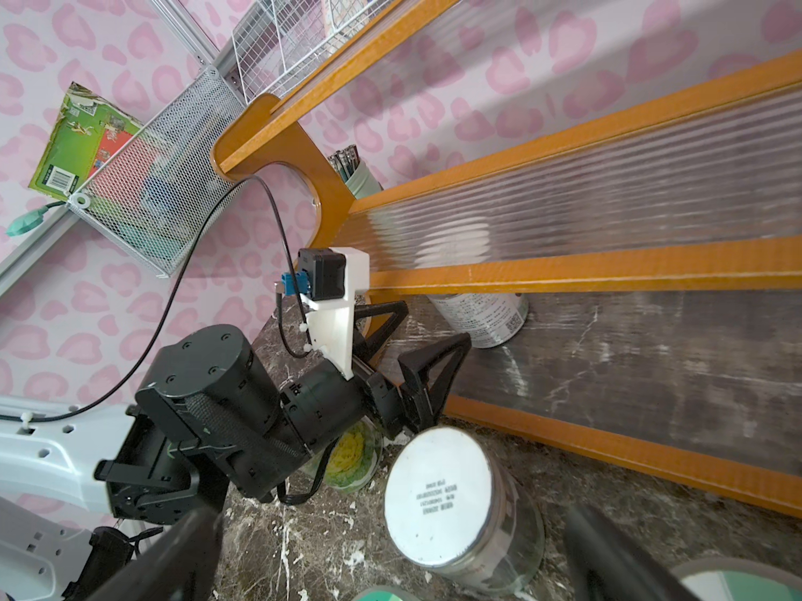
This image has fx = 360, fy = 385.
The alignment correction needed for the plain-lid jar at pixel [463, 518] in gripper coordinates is 0.05 m right and 0.12 m down.
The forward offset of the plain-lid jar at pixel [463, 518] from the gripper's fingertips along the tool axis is 0.09 m.
